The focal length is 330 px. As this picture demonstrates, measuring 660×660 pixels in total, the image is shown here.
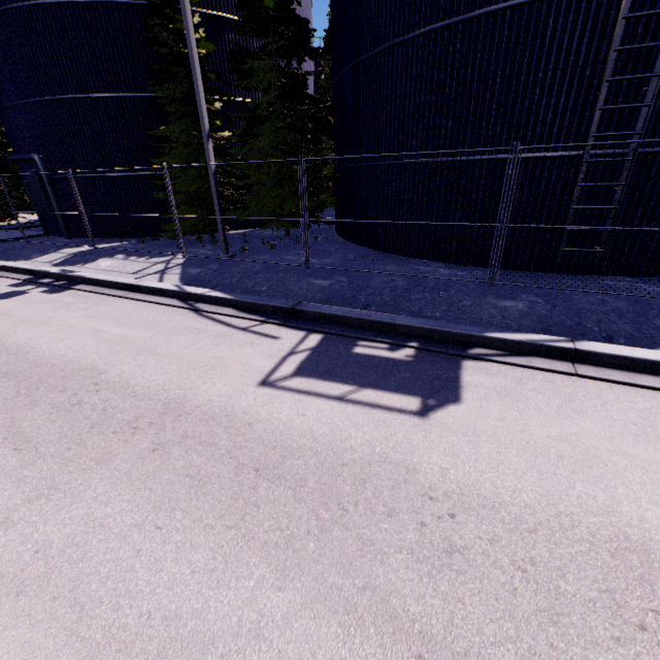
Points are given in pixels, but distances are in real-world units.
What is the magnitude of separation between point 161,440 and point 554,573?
402 cm

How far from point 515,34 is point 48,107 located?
60.9 feet

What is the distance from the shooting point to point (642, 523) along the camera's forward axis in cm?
286

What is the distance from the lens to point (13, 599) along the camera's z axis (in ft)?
8.13

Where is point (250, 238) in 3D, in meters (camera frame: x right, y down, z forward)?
(-3.81, -4.35, 15.74)

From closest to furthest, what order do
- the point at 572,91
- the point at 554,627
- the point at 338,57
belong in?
1. the point at 554,627
2. the point at 572,91
3. the point at 338,57

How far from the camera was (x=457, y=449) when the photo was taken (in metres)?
3.68

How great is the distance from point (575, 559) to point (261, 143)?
1479cm

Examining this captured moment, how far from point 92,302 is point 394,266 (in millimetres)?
8447

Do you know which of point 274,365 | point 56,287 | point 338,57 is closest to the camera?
point 274,365

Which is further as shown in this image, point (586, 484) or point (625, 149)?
point (625, 149)

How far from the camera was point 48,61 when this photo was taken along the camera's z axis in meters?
13.9

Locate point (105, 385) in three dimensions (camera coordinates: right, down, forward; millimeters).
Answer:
(-3428, 843, 5043)

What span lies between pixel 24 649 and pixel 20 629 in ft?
0.53

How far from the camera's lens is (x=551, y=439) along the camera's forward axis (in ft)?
12.3

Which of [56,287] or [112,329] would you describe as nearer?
[112,329]

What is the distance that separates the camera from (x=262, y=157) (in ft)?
44.5

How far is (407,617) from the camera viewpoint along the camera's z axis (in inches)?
90.9

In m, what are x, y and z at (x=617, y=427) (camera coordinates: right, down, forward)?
(3.40, 1.15, 3.91)

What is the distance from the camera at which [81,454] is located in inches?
149

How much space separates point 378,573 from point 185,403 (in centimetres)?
324

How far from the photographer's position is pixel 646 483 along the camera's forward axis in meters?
3.22

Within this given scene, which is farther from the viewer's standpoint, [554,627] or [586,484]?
[586,484]
